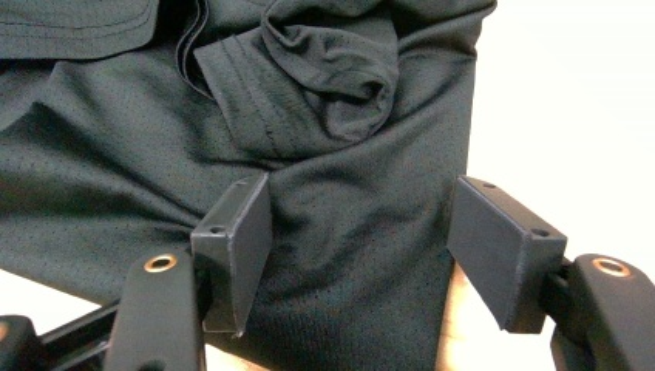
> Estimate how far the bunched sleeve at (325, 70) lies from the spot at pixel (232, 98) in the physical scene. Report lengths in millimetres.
36 mm
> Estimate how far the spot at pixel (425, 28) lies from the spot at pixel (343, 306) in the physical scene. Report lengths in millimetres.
114 mm
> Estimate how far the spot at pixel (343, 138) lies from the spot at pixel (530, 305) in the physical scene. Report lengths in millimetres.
63 mm
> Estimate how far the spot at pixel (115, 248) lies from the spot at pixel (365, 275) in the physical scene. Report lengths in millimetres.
67 mm
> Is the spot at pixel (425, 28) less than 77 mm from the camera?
no
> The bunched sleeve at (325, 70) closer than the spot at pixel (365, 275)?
no
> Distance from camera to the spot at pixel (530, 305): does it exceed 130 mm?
no
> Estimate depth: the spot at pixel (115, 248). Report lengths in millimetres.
90 mm
